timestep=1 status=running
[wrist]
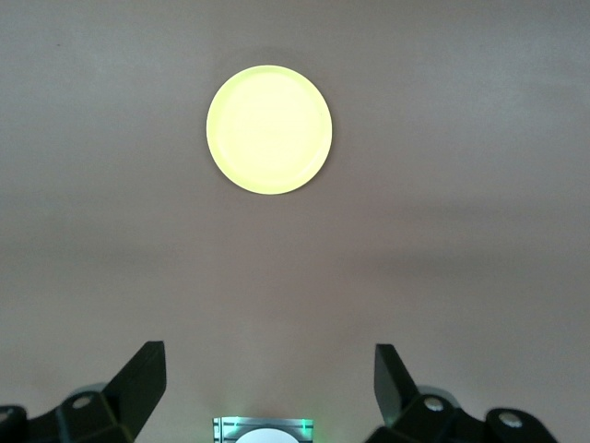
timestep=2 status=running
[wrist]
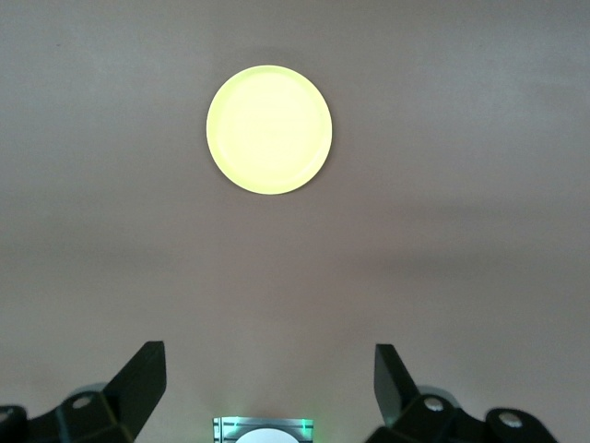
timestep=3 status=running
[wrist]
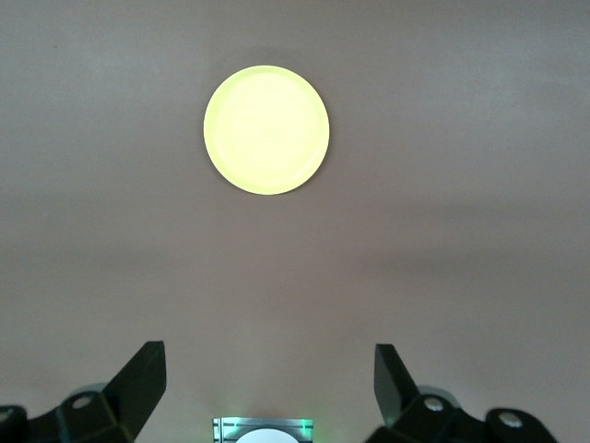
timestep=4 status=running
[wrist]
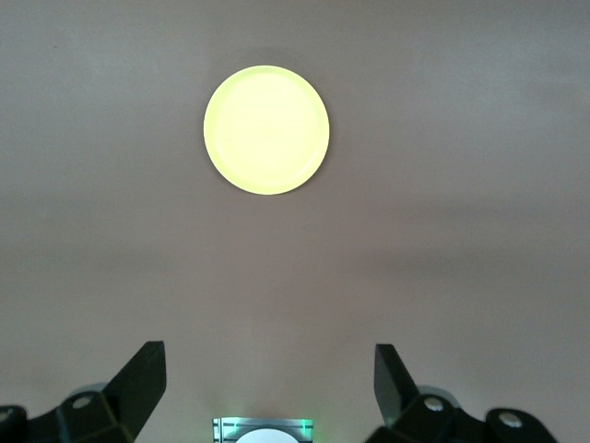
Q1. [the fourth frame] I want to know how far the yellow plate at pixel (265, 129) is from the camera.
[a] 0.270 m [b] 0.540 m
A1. b

